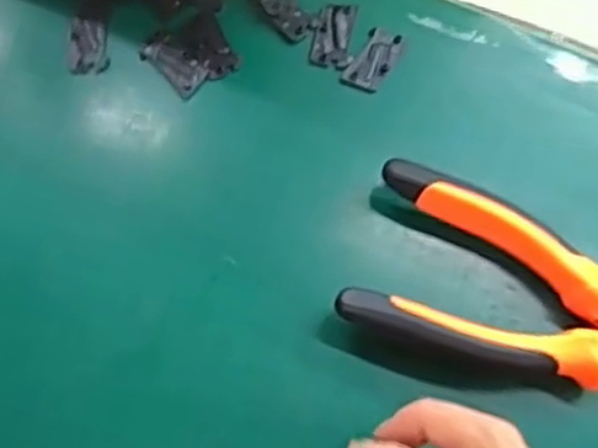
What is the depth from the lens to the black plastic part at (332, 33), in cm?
38.0
